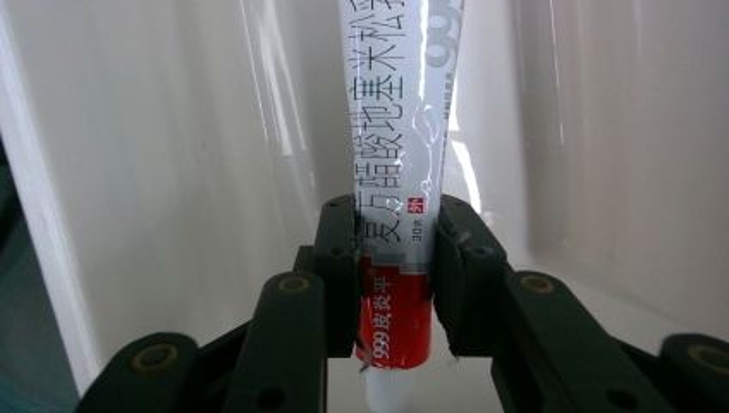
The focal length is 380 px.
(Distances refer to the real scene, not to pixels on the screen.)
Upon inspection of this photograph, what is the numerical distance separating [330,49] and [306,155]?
0.178ft

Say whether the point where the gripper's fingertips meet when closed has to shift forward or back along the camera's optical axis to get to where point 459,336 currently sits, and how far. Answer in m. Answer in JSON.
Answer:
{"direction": "back", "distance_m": 0.035}

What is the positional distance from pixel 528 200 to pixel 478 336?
137mm

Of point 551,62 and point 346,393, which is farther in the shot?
point 346,393

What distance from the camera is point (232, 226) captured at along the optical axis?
19.3 centimetres

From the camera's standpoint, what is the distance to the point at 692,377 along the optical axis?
2.13 inches

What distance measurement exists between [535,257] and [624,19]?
4.87 inches

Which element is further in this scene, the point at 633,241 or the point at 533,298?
the point at 633,241

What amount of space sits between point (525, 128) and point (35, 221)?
193mm

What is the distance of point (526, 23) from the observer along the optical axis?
0.18m

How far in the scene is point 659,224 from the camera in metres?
0.20

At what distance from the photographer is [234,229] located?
0.20 meters

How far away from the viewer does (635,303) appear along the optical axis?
204 millimetres

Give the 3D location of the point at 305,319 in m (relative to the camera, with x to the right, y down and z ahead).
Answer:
(-0.010, 0.019, 0.062)

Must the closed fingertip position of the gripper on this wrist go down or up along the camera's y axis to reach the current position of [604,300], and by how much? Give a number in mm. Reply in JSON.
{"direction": "down", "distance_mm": 45}

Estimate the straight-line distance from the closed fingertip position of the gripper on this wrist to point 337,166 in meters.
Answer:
0.09

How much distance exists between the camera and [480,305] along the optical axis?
0.249 feet

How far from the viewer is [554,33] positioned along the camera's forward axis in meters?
0.18

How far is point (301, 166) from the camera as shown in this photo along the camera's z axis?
195 millimetres

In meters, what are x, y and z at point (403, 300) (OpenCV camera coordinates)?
(0.010, 0.023, 0.090)

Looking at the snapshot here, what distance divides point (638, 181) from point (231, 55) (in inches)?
8.55

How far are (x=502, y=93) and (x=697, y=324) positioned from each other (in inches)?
6.61

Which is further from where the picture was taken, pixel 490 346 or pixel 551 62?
pixel 551 62

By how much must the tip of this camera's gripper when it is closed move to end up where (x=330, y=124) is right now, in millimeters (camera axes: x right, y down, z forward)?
(-26, -48, 79)

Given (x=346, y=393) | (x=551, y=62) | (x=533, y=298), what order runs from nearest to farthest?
(x=533, y=298), (x=551, y=62), (x=346, y=393)

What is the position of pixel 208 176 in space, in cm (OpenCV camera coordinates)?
(-7.0, -1.3, 17.0)

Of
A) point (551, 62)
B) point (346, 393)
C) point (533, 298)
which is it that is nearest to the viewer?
point (533, 298)
